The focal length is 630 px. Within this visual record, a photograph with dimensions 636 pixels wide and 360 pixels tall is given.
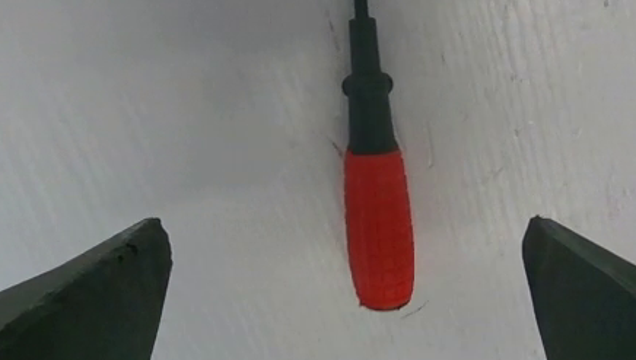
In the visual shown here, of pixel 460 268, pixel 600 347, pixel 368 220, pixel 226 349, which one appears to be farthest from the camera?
pixel 226 349

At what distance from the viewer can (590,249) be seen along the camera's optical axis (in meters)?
0.115

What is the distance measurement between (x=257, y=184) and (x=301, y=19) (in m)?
0.062

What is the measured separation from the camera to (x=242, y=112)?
22.4 centimetres

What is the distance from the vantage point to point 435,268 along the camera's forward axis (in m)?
0.239

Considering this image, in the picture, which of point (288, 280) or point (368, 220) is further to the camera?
point (288, 280)

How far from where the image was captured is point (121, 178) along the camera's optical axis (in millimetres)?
236

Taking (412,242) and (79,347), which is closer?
(79,347)

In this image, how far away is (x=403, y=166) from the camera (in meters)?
0.219

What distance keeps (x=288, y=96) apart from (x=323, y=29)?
0.087 ft

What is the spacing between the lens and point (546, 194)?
225mm

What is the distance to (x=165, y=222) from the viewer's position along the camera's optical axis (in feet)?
0.790

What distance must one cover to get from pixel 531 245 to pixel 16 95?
184mm

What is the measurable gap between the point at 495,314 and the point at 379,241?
6.4cm

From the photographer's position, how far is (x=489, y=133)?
0.717ft

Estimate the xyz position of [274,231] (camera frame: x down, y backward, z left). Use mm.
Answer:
(19, -239, 16)

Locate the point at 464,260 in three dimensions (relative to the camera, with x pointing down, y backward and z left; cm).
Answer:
(3.0, -23.6, -5.6)

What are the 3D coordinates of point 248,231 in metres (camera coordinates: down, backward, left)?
(0.019, -0.239, 0.026)

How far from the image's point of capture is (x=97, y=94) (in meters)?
0.226

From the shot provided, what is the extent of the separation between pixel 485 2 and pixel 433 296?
11.1 cm

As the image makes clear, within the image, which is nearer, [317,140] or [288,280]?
[317,140]

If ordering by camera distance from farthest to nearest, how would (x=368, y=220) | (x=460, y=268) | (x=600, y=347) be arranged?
(x=460, y=268) → (x=368, y=220) → (x=600, y=347)
